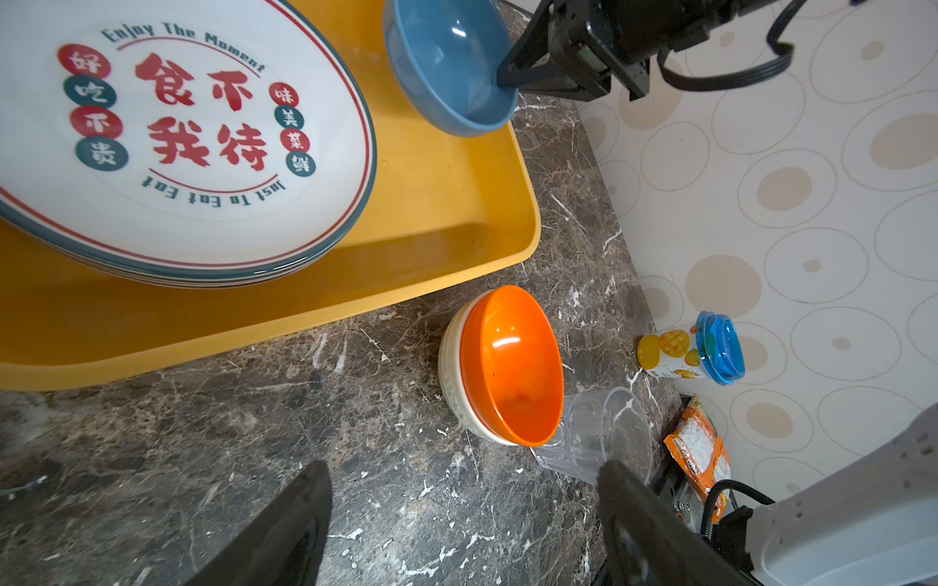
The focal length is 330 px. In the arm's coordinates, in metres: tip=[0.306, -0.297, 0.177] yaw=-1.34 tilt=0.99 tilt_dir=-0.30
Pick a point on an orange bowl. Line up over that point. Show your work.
Orange bowl: pixel (509, 352)
Spot straight below the gripper: (308, 448)
Error right in the image ~ 0.152 m
Error up in the image ~ 0.068 m
Image right, in the arm's axes = (cos(yaw), sin(yaw)) = (cos(-1.34), sin(-1.34)) = (0.229, -0.973)
Image up, in the arm's axes = (-sin(yaw), cos(yaw)) = (0.973, 0.229)
Move = error right * image right + error up * image up = 0.152 * (0.229, -0.973) + 0.068 * (0.973, 0.229) = (0.101, -0.132) m
Goal = tip + move = (0.306, -0.297) + (0.101, -0.132) = (0.407, -0.429) m
Length of the move = sqrt(0.101**2 + (-0.132)**2) = 0.166 m
Lined up already (within 0.02 m)? 0.166 >= 0.02, so no
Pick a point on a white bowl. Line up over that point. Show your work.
White bowl: pixel (447, 365)
Spot straight below the gripper: (308, 448)
Error right in the image ~ 0.074 m
Error up in the image ~ 0.050 m
Image right, in the arm's axes = (cos(yaw), sin(yaw)) = (cos(-1.34), sin(-1.34)) = (0.229, -0.973)
Image up, in the arm's axes = (-sin(yaw), cos(yaw)) = (0.973, 0.229)
Move = error right * image right + error up * image up = 0.074 * (0.229, -0.973) + 0.050 * (0.973, 0.229) = (0.066, -0.061) m
Goal = tip + move = (0.306, -0.297) + (0.066, -0.061) = (0.372, -0.358) m
Length of the move = sqrt(0.066**2 + (-0.061)**2) = 0.090 m
Lined up already (within 0.02 m)? 0.090 >= 0.02, so no
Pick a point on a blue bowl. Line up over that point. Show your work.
Blue bowl: pixel (447, 41)
Spot straight below the gripper: (308, 448)
Error right in the image ~ 0.044 m
Error up in the image ~ 0.292 m
Image right, in the arm's axes = (cos(yaw), sin(yaw)) = (cos(-1.34), sin(-1.34)) = (0.229, -0.973)
Image up, in the arm's axes = (-sin(yaw), cos(yaw)) = (0.973, 0.229)
Move = error right * image right + error up * image up = 0.044 * (0.229, -0.973) + 0.292 * (0.973, 0.229) = (0.294, 0.024) m
Goal = tip + move = (0.306, -0.297) + (0.294, 0.024) = (0.600, -0.273) m
Length of the move = sqrt(0.294**2 + 0.024**2) = 0.295 m
Lined up already (within 0.02 m)? 0.295 >= 0.02, so no
